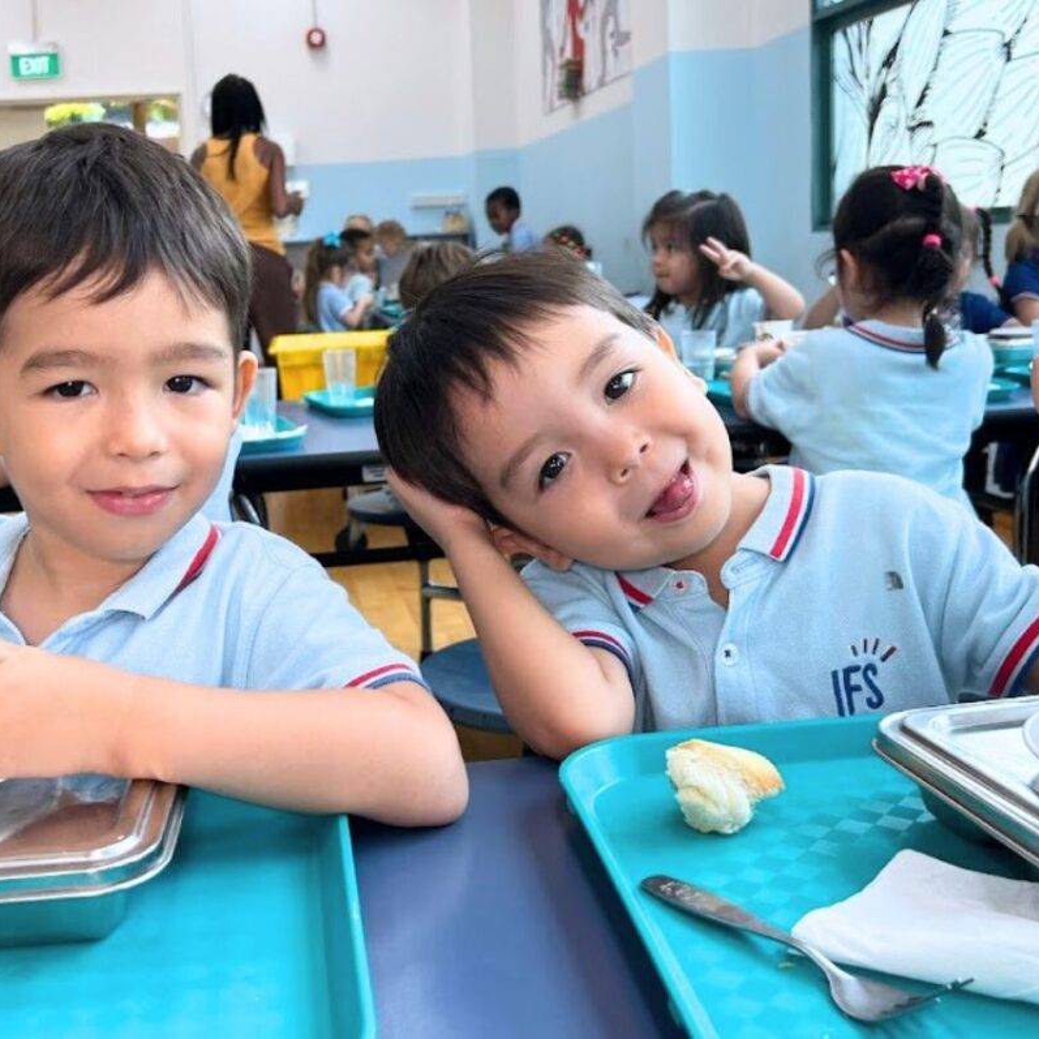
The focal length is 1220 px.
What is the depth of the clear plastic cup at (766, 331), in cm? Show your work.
Edges: (744, 342), (793, 322)
Actual span ≈ 11.4 cm
Span in pixels = √((793 − 744)² + (342 − 322)²) = 53 px
Depth = focal length × actual span / span in pixels = 1220 × 11.4 / 53 = 262.4 cm
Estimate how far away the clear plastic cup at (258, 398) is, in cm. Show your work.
Edges: (260, 368), (259, 437)
Actual span ≈ 12.0 cm
Span in pixels = √((260 − 259)² + (437 − 368)²) = 69 px
Depth = focal length × actual span / span in pixels = 1220 × 12.0 / 69 = 212.2 cm
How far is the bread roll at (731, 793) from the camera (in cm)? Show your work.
Edges: (669, 781), (783, 781)
Actual span ≈ 6.1 cm
Span in pixels = 783 − 669 = 114 px
Depth = focal length × actual span / span in pixels = 1220 × 6.1 / 114 = 65.3 cm
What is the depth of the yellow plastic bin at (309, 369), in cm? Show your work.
Edges: (268, 351), (387, 344)
Actual span ≈ 28.5 cm
Span in pixels = √((387 − 268)² + (351 − 344)²) = 119 px
Depth = focal length × actual span / span in pixels = 1220 × 28.5 / 119 = 292.2 cm
